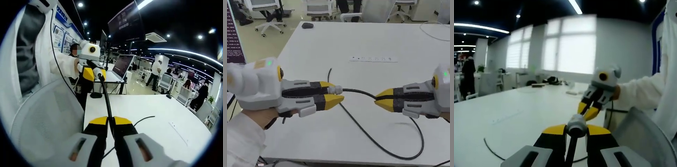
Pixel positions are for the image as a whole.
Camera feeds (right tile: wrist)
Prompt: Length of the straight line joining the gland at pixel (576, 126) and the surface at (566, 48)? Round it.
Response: Around 274 cm.

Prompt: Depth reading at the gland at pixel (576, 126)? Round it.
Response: Around 9 cm.

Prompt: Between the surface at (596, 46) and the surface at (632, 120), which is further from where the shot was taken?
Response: The surface at (596, 46).

